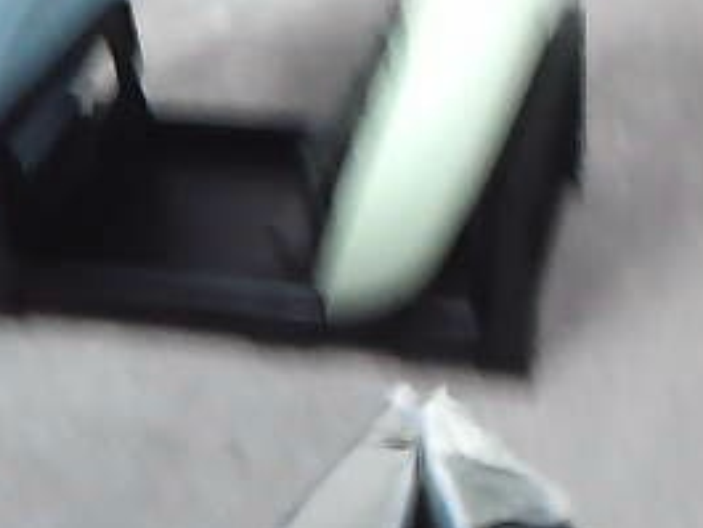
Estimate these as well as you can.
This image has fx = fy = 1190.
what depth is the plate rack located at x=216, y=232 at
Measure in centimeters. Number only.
45.0

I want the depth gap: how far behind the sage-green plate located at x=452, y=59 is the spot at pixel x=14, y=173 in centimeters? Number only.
13.1

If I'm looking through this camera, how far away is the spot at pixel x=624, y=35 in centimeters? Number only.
53.2

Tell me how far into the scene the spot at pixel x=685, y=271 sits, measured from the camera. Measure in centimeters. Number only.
40.7

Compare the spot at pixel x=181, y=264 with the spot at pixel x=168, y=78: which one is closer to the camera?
spot at pixel x=181, y=264

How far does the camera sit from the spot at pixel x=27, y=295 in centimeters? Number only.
42.2

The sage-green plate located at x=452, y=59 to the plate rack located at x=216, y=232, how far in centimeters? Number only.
19.1

